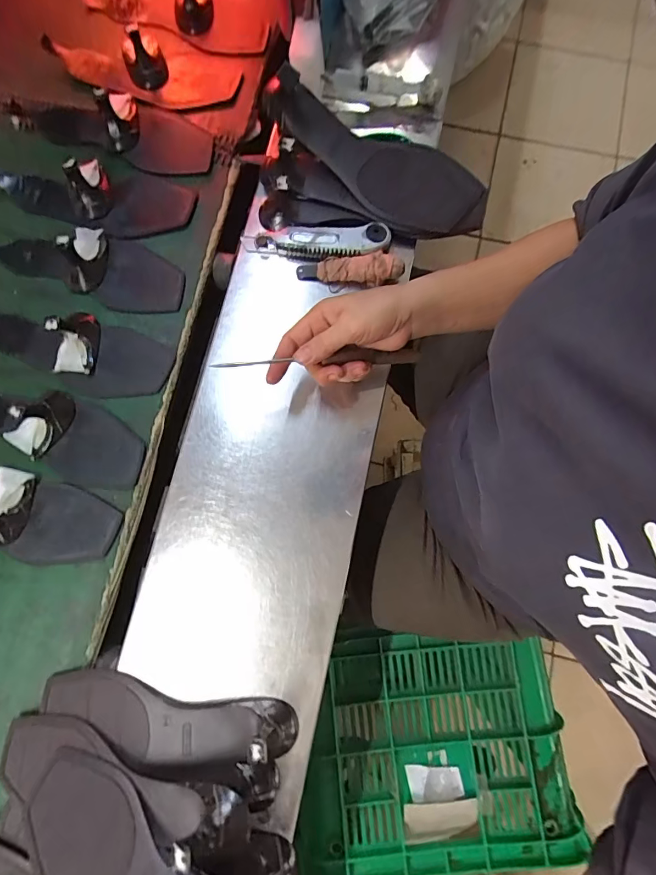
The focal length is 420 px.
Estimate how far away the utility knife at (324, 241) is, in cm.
46.8
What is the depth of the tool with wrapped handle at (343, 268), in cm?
46.1
